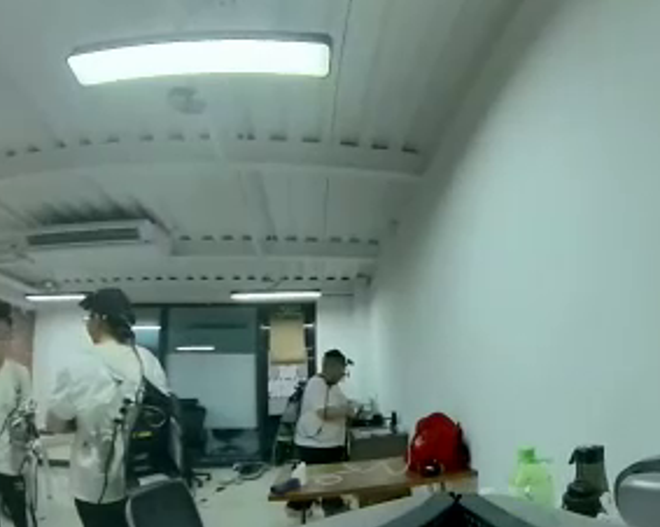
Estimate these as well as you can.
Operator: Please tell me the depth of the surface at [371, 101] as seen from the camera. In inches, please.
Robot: around 90.3 in
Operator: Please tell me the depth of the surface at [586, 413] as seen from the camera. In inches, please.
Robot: around 30.3 in
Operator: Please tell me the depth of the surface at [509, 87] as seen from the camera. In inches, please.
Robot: around 56.4 in
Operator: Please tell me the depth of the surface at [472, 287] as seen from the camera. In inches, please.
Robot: around 66.8 in
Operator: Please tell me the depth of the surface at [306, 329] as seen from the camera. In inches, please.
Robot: around 192.4 in
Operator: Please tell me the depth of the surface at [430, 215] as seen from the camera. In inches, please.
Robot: around 98.7 in
